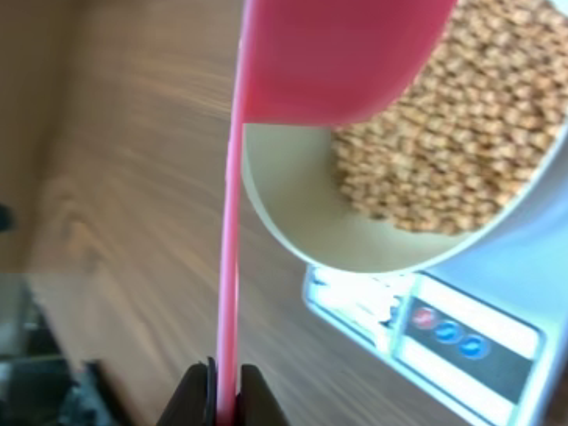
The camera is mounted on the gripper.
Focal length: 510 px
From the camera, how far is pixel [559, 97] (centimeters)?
21.0cm
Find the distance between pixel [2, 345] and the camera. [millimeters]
2011mm
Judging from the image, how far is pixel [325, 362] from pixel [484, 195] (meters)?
0.176m
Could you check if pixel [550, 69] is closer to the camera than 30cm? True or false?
True
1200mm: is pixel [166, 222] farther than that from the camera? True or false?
False
